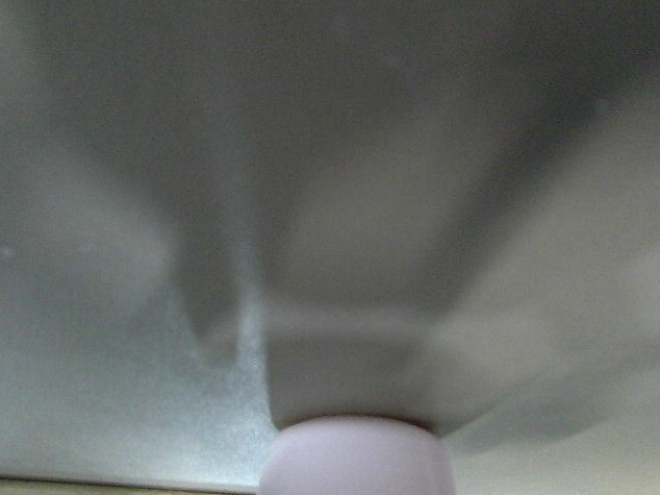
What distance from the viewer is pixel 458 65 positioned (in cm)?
4.7

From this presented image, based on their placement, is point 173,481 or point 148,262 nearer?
point 148,262

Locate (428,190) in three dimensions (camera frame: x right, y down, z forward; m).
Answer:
(0.013, -0.007, 0.062)

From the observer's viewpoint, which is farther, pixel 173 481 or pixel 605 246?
pixel 173 481

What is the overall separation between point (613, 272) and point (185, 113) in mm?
67

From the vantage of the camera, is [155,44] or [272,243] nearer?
[155,44]

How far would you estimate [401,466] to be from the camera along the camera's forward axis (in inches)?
5.22

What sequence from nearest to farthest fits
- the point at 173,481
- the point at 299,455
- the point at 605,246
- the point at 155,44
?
the point at 155,44
the point at 605,246
the point at 299,455
the point at 173,481

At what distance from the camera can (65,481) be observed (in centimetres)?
26.5

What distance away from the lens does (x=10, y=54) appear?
4.8 cm

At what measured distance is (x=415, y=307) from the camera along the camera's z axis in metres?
0.09

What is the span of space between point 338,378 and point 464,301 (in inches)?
1.81

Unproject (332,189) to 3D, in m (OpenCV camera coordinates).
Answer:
(0.000, -0.008, 0.063)

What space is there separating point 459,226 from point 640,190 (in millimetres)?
22

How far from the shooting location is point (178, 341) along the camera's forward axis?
0.342ft

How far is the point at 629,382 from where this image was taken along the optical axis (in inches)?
4.45

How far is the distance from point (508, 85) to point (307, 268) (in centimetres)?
4.2

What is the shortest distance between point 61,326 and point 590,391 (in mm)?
123

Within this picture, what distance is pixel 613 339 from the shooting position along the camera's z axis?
94mm

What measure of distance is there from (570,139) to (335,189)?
0.03 metres

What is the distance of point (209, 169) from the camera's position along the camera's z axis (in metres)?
0.06

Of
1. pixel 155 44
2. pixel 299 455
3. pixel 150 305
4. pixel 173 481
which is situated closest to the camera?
pixel 155 44

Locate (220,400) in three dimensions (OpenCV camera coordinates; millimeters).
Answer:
(-31, 43, 137)
